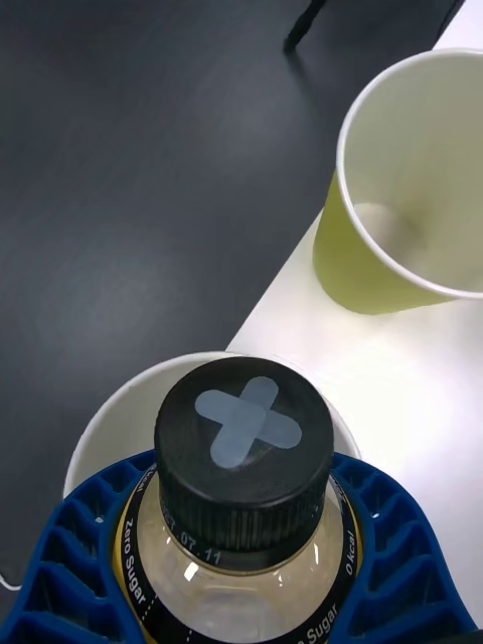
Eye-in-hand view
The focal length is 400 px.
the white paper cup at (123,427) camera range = 313 millimetres
